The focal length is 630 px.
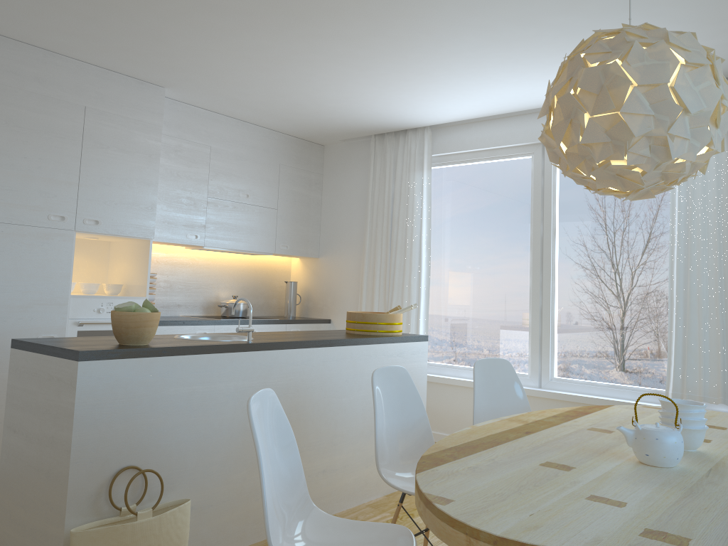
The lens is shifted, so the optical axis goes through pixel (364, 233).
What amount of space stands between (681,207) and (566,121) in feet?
8.18

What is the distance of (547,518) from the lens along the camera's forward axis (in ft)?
4.59

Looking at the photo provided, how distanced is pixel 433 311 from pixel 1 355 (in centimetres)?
329

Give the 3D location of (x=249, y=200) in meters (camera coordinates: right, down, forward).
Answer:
(-1.02, -0.30, 5.65)

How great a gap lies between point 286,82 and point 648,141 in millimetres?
3002

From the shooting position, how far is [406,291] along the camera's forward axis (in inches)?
217

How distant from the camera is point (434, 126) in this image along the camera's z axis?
560 cm

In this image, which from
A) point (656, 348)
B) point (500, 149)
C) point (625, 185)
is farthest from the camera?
point (500, 149)

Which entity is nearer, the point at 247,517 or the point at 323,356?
the point at 247,517

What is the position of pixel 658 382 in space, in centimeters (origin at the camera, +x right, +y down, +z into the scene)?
(203, 103, 433)

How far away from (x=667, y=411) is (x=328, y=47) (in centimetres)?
276

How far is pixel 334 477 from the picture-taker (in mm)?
3460

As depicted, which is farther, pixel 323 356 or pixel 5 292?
pixel 5 292

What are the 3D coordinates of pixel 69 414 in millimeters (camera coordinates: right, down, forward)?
(-1111, 682, 2372)

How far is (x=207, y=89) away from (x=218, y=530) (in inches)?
124

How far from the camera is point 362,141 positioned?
6.12m

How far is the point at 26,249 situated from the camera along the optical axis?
3958 millimetres

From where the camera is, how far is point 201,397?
2795mm

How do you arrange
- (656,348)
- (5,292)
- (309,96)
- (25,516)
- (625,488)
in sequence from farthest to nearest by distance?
(309,96) > (656,348) > (5,292) > (25,516) > (625,488)

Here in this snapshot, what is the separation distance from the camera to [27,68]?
13.1 ft

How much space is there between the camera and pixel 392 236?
5658mm

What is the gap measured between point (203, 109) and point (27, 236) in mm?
1877

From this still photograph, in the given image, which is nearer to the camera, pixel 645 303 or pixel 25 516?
pixel 25 516
